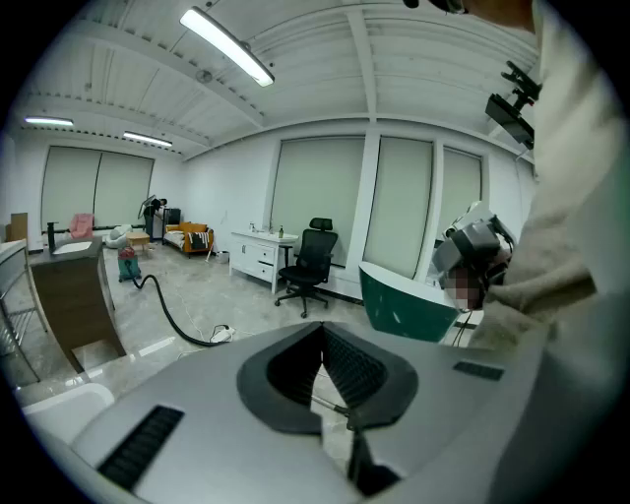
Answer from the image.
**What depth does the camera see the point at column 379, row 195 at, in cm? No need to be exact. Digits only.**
193

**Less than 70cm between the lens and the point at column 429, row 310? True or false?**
false

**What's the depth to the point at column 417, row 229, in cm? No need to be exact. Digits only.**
181

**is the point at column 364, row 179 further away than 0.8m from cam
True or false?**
true

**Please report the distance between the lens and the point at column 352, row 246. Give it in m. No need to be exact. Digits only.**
2.05

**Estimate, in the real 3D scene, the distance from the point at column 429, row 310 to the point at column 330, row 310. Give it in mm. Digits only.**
1125

